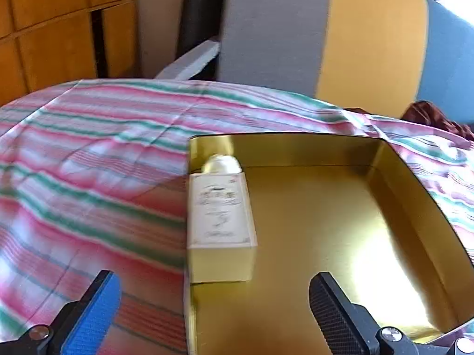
[INFO] estimated width of the white bottle: 5 cm
[INFO] the white bottle depth value: 25 cm
[INFO] camera depth of the gold tray: 28 cm
